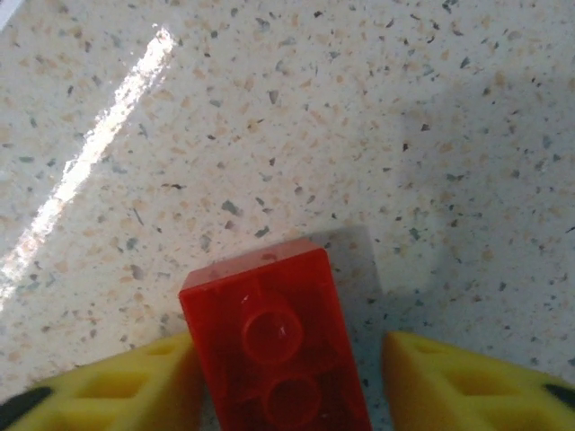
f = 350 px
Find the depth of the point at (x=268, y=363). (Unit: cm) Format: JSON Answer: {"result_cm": 7.6}
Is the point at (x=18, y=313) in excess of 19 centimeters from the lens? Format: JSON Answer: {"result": false}
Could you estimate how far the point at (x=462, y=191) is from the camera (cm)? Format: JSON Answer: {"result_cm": 10.5}
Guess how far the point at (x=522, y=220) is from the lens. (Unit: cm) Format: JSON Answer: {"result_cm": 10.9}
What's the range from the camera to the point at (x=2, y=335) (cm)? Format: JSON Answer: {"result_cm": 8.6}
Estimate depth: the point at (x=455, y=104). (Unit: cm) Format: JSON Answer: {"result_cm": 10.3}
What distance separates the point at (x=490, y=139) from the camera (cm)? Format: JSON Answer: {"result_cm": 10.6}
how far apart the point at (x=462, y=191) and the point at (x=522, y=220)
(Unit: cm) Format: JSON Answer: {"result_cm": 2.4}
